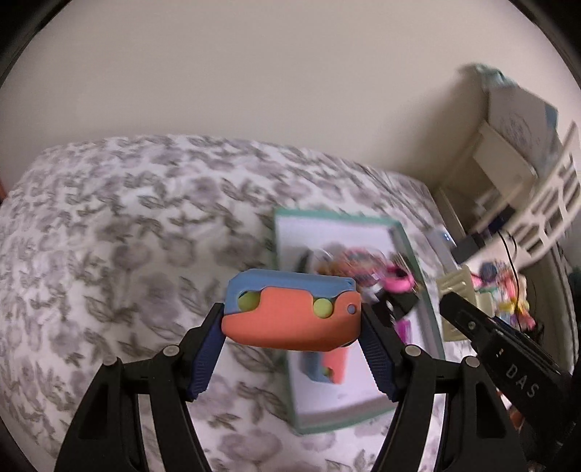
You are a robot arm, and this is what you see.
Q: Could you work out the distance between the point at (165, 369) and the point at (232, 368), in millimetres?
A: 183 mm.
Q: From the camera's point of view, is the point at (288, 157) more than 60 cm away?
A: No.
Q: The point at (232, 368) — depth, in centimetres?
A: 22.1 cm.
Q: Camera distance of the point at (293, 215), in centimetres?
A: 33.7 cm.
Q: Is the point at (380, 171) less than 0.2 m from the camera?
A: No.
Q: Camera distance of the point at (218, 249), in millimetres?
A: 301 mm.
